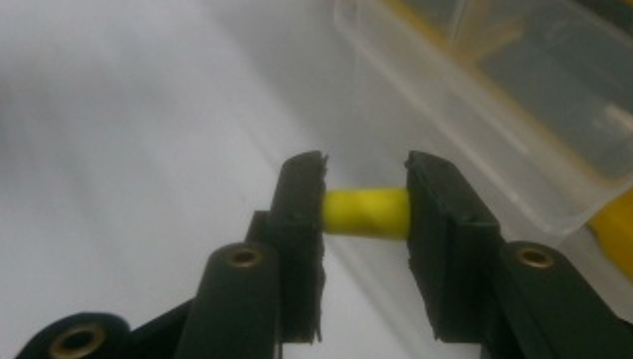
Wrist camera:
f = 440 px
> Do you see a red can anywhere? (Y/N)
N
> Can you see a small yellow foam earplug? (Y/N)
Y
